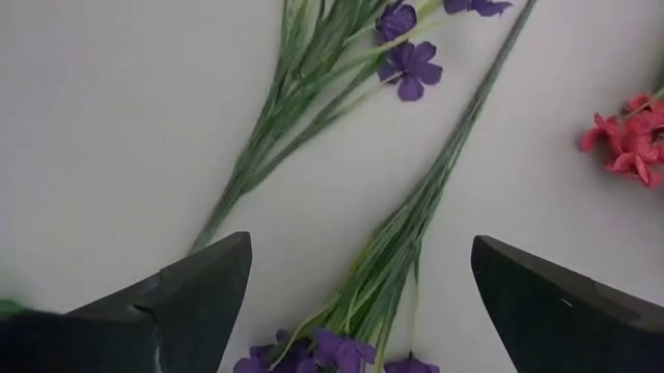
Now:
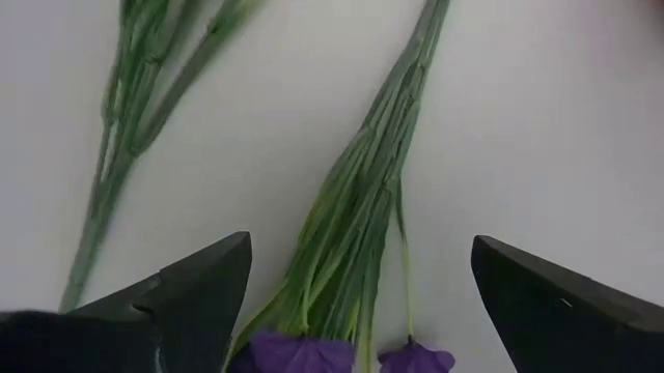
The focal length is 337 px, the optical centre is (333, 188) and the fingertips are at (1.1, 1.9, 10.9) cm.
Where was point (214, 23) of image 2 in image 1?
[317, 118]
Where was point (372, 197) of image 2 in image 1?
[403, 249]
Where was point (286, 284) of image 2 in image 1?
[336, 298]
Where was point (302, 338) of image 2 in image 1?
[344, 336]
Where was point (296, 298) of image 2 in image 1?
[343, 308]
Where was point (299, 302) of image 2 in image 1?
[345, 310]
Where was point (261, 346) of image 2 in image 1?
[319, 337]
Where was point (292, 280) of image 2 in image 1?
[343, 295]
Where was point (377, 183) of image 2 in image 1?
[408, 240]
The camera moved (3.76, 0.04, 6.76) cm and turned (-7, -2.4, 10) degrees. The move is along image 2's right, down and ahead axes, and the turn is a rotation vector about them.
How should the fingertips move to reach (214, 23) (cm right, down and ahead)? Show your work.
In image 1: (317, 118)
Lens distortion: small
Without the rotation = (317, 118) rotated by (7, 2.4, -10) degrees = (315, 77)
Parallax in x = 315 - 214 = 101 px
Pixels from centre = 315 - 333 = -18 px
Depth = (focal length · move right - pixels from centre · move ahead) / parallax = (337 · 3.76 - (-18) · 6.76) / 101 = (1267.12 - (-121.68)) / 101 = 1388.8 / 101 = 13.8 cm
Right of the camera = (x - centre x) · depth / focal length = (214 - 333) · 13.8 / 337 = -4.9 cm
Down from the camera = (y - centre y) · depth / focal length = (23 - 188) · 13.8 / 337 = -6.8 cm
Offset = (right, down, depth) - fingertips = (-4.9, -6.8, 13.8) - (1.1, 1.9, 10.9) = (-6.0, -8.7, 2.9) cm
Between the fingers? no
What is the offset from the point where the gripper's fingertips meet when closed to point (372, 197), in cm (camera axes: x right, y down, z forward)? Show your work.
In image 1: (403, 249)
Lens distortion: small
Without the rotation = (403, 249) rotated by (7, 2.4, -10) degrees = (423, 194)
Parallax in x = 423 - 372 = 51 px
Pixels from centre = 423 - 333 = 90 px
Depth = (focal length · move right - pixels from centre · move ahead) / parallax = (337 · 3.76 - 90 · 6.76) / 51 = (1267.12 - 608.4) / 51 = 658.72 / 51 = 12.9 cm
Right of the camera = (x - centre x) · depth / focal length = (372 - 333) · 12.9 / 337 = 1.5 cm
Down from the camera = (y - centre y) · depth / focal length = (197 - 188) · 12.9 / 337 = 0.3 cm
Offset = (right, down, depth) - fingertips = (1.5, 0.3, 12.9) - (1.1, 1.9, 10.9) = (0.4, -1.6, 2.0) cm
Between the fingers? no
